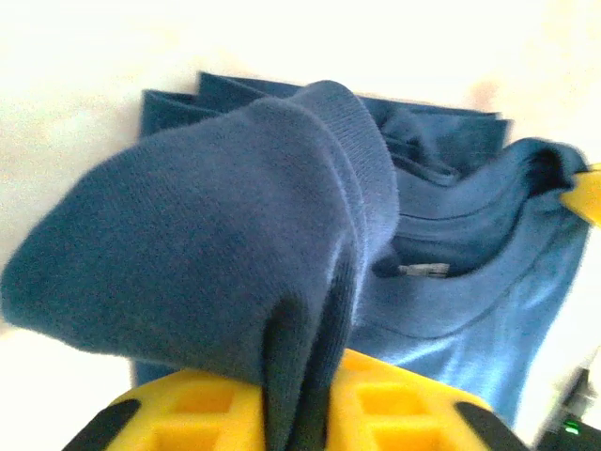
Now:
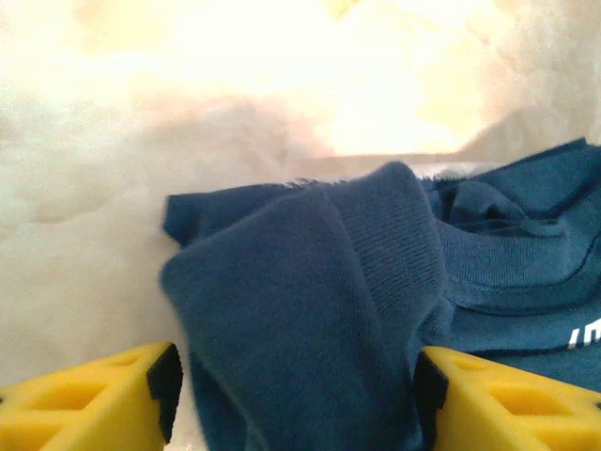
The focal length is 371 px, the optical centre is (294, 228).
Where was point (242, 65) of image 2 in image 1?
[101, 62]
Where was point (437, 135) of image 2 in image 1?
hidden
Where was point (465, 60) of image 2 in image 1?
[375, 36]
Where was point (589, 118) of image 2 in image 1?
[490, 92]
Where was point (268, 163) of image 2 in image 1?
hidden
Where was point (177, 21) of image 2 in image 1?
out of view
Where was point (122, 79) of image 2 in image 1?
out of view
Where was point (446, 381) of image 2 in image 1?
on the gripper
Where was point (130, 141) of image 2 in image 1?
out of view
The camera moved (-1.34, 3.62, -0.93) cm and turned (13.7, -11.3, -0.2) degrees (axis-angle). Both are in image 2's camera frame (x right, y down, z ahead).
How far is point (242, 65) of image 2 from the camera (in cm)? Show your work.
In image 1: (101, 62)
Lens distortion: small
Without the rotation = (101, 62) rotated by (-13.7, 11.3, 0.2) degrees = (196, 168)
Disparity in y = 168 - 65 = 103 px
Pixels from centre = 168 - 228 = -60 px
Depth = (focal length × move down - pixels from centre × move ahead) / disparity = (371 × 3.62 - (-60) × (-0.93)) / 103 = (1343.02 - 55.8) / 103 = 1287.22 / 103 = 12.5 cm
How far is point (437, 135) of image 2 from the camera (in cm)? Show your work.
In image 1: hidden, so can't triangulate
Estimated depth ≈ 16.4 cm
